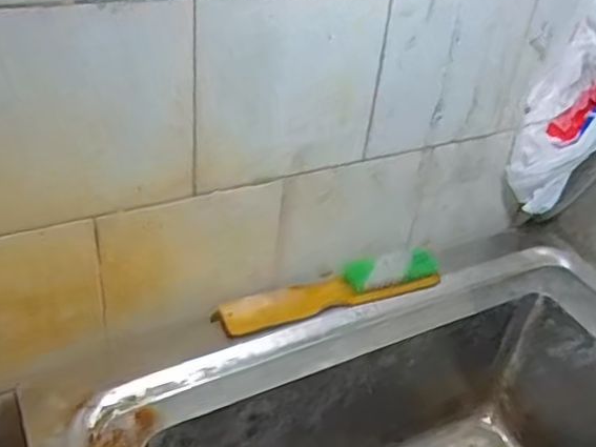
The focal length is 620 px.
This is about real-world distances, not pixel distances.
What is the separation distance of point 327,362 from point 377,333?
0.183ft

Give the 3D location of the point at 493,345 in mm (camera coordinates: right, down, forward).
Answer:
(200, 124, 642)

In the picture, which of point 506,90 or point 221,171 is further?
point 506,90

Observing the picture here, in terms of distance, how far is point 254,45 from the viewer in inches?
16.90

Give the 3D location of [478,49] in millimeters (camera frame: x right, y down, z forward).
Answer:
(154, -148, 520)

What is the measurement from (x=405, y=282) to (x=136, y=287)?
0.783ft

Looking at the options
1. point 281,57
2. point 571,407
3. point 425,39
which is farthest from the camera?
point 571,407

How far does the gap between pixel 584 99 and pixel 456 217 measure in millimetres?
164

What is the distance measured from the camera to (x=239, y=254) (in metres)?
0.522

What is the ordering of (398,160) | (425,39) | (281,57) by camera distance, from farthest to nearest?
(398,160) > (425,39) > (281,57)

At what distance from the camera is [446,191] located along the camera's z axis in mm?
612

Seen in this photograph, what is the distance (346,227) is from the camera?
566 mm

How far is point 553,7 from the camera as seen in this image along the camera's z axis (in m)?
0.530

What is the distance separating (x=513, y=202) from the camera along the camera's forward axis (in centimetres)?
65.1

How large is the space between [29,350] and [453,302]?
37.1cm

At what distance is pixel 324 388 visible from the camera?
1.758 ft

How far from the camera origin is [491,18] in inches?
19.79

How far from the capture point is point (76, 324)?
48.4 centimetres

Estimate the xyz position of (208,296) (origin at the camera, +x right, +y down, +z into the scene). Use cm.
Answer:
(-7.6, 6.1, 52.8)

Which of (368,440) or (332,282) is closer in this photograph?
(332,282)

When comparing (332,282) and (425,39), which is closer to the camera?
(425,39)

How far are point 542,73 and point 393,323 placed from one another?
0.269 meters

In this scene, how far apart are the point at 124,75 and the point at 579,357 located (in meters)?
0.484
